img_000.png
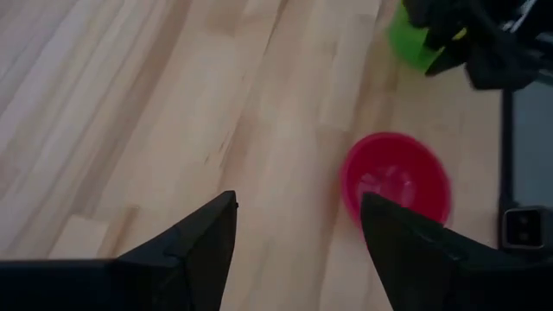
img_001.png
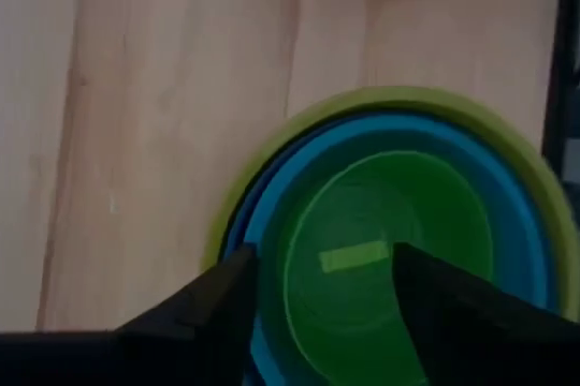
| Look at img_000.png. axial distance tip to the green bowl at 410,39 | 11.4 in. |
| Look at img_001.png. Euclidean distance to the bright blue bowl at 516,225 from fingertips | 4.7 in. |
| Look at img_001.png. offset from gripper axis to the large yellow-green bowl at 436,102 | Right: 2.2 in, up: 1.6 in. |
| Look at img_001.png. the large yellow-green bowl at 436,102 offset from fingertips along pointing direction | 3.0 in. |
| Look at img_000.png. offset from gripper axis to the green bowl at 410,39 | Right: 6.2 in, up: 3.1 in. |
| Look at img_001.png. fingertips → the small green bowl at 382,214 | 4.2 in. |
